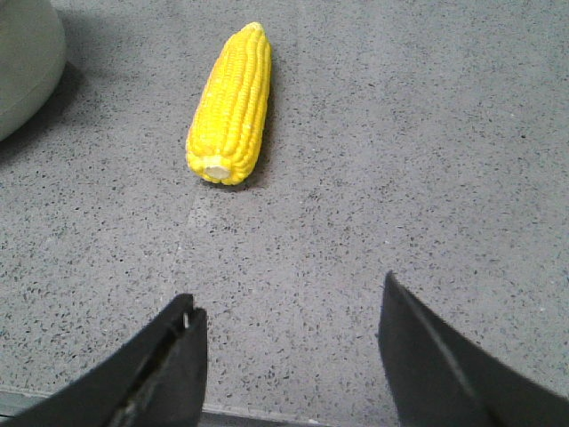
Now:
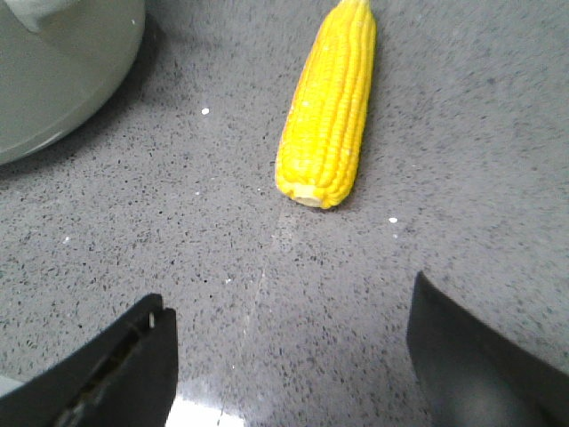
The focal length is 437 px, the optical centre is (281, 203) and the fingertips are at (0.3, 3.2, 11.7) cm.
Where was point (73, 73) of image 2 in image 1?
out of view
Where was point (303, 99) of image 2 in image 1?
[207, 91]
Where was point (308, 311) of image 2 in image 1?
[224, 271]
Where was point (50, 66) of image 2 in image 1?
out of view
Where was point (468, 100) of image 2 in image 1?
[353, 99]
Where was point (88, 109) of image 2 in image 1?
[6, 127]
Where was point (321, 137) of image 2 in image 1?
[224, 115]
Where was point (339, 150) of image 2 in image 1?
[240, 125]
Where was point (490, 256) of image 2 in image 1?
[382, 208]
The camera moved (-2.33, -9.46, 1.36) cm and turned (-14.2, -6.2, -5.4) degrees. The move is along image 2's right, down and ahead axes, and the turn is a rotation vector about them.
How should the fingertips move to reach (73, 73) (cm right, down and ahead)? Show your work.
In image 1: out of view, so can't triangulate
Estimated depth ≈ 28.6 cm
Right of the camera ≈ -13.5 cm
Down from the camera ≈ -8.4 cm
Offset = (right, down, depth) − fingertips = (-13.5, -8.4, 28.6) − (0.3, 3.2, 11.7) = (-13.8, -11.6, 16.9) cm
If I closed now, would that point be between the fingertips? no
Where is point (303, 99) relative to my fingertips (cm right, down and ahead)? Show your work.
In image 1: (207, 91)
Lens distortion: small
Without the rotation = (207, 91) rotated by (14.2, 6.2, 5.4) degrees = (267, -38)
Disparity in y = -38 − 99 = -137 px
Pixels from centre = -38 − 203 = -241 px
Depth = (focal length × move down − pixels from centre × move ahead) / disparity = (437 × (-9.46) − (-241) × 1.36) / (-137) = (-4134.02 − (-327.76)) / (-137) = -3806.26 / (-137) = 27.8 cm
Right of the camera = (x − centre x) × depth / focal length = (303 − 281) × 27.8 / 437 = 1.4 cm
Down from the camera = (y − centre y) × depth / focal length = (99 − 203) × 27.8 / 437 = -6.6 cm
Offset = (right, down, depth) − fingertips = (1.4, -6.6, 27.8) − (0.3, 3.2, 11.7) = (1.1, -9.8, 16.1) cm
If I closed now, would that point be between the fingertips? no
